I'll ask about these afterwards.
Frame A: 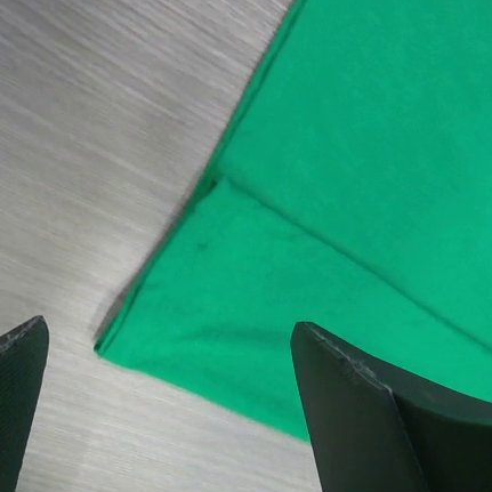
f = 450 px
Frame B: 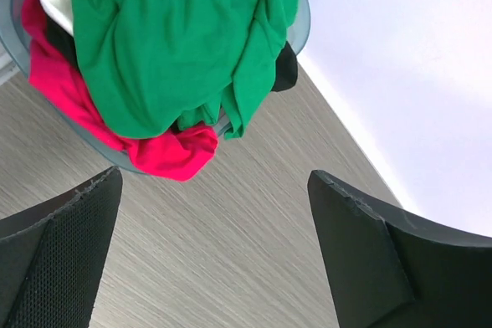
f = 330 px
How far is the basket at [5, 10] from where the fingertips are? 266mm
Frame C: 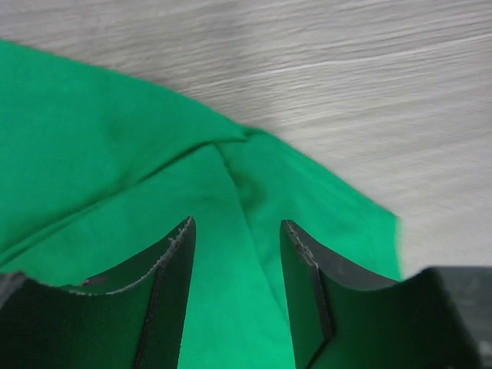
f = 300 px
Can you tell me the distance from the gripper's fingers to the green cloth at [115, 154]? 86mm
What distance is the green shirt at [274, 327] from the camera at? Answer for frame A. 295mm
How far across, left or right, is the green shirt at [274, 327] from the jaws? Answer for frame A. 64mm to the right
